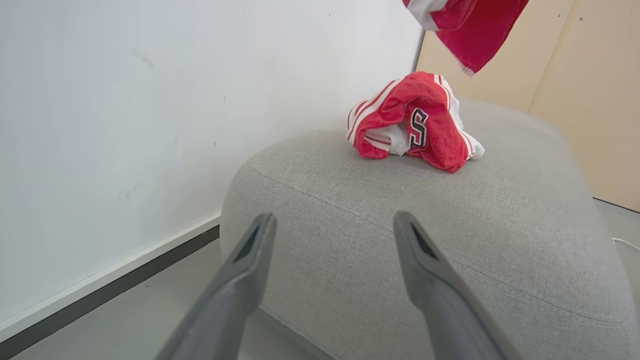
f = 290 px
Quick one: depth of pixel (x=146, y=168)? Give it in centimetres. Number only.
54.6

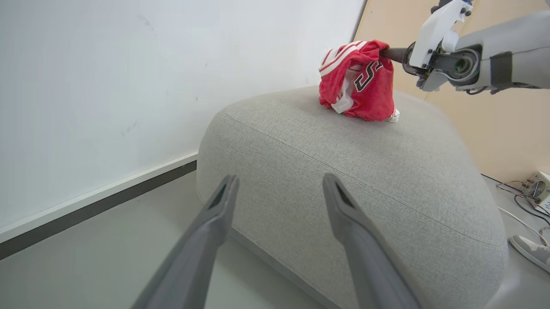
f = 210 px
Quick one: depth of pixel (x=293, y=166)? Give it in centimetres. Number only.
33.4

